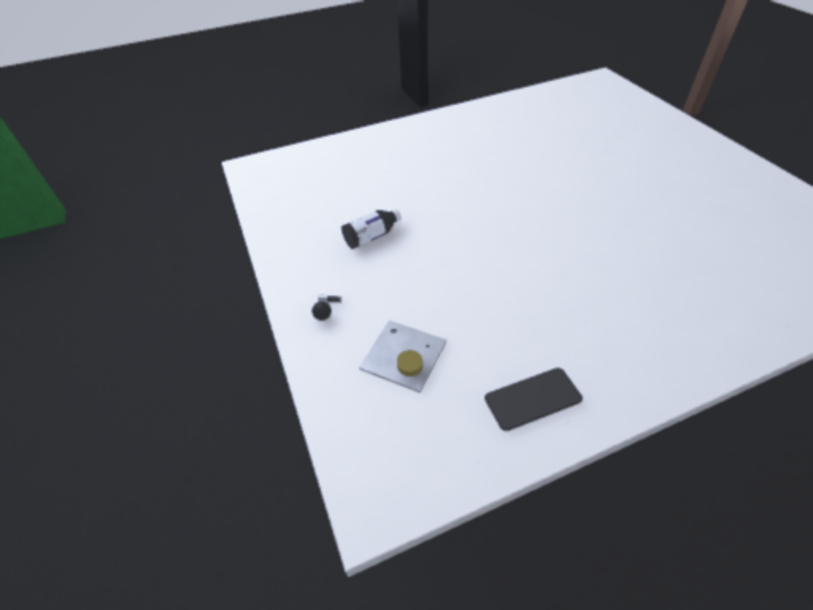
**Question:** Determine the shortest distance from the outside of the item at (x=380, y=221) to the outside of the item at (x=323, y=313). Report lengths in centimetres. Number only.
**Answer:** 17.3

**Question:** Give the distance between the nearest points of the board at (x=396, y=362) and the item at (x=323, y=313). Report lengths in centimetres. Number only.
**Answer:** 10.9

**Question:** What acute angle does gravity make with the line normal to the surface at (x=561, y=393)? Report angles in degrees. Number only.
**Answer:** 0

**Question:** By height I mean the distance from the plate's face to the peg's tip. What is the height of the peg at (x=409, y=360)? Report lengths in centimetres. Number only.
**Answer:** 1.8

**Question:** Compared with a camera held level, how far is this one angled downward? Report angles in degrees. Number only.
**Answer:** 48

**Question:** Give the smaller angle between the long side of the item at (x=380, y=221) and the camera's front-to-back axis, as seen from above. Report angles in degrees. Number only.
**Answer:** 59

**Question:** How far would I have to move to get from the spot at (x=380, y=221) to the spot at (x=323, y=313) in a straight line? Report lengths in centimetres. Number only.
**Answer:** 27.3

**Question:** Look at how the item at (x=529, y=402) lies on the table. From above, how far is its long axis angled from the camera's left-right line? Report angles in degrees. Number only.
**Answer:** 21

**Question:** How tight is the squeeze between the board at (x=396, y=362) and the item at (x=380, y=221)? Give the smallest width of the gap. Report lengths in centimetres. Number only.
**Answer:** 21.9

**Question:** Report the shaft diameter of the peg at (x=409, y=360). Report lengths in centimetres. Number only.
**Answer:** 4.7

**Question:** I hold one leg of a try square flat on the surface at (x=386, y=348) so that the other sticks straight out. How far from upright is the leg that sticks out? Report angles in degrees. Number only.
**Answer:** 0

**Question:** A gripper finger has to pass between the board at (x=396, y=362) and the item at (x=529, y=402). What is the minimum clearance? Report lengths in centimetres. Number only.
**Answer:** 10.5

